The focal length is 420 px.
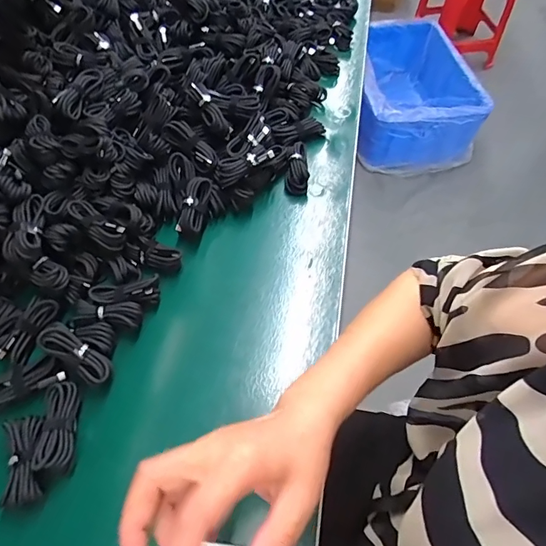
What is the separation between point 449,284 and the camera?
1.187 feet

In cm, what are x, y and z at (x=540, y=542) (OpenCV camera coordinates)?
(13.1, 13.2, 22.2)

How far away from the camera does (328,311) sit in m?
0.47

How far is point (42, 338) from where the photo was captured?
39.6 cm

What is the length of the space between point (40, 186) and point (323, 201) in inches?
14.04

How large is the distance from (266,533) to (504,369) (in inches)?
7.53

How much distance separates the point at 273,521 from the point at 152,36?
2.170 feet

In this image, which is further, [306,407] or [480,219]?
[480,219]

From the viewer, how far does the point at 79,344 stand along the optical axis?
411mm

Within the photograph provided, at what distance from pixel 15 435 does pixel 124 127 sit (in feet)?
1.27

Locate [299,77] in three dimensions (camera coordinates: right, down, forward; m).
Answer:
(0.042, -0.312, 0.645)

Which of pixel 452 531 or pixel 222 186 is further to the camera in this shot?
pixel 222 186

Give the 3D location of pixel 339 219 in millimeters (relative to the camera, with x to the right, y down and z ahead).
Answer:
(85, -70, 534)

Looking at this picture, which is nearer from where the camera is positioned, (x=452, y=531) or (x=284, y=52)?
(x=452, y=531)

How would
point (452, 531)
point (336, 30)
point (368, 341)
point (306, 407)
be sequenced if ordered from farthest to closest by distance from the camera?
1. point (336, 30)
2. point (368, 341)
3. point (306, 407)
4. point (452, 531)

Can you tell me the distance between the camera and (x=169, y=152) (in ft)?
1.73

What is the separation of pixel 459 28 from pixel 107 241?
243.1 centimetres

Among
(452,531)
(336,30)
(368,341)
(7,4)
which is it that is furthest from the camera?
(336,30)

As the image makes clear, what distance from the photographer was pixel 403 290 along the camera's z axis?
405 millimetres

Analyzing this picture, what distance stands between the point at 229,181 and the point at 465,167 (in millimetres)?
1409

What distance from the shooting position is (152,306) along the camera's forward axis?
470 mm

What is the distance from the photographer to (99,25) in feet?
2.01

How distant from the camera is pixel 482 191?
1697 mm
